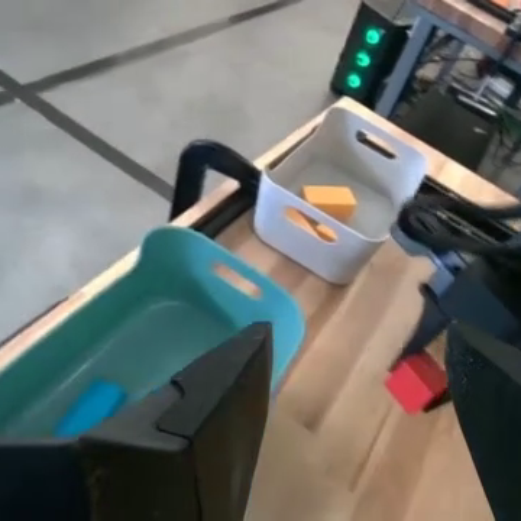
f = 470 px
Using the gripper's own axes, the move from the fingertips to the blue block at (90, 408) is 16.7 cm left, 14.1 cm down and 16.3 cm forward.
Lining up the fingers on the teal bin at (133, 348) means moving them 15.9 cm left and 12.9 cm down.
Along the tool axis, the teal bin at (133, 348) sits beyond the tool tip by 22.2 cm.
